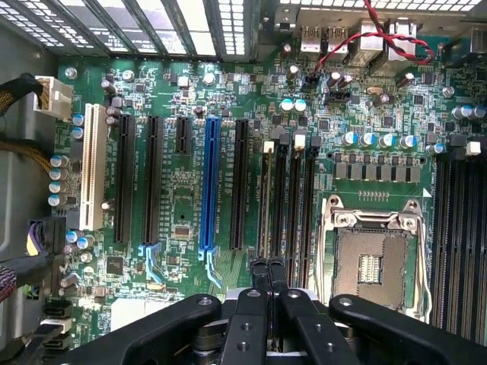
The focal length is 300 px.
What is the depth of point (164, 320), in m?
0.090
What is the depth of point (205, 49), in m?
0.199
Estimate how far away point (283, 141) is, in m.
0.193
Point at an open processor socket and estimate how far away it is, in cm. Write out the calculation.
Position in the image: (372, 262)
Edges: (316, 254), (424, 260)
Apparent span = √((424 - 316)² + (260 - 254)²) = 108 px
Actual span ≈ 7.8 cm
Depth = focal length × actual span / apparent span = 300 × 7.8 / 108 = 21.7 cm
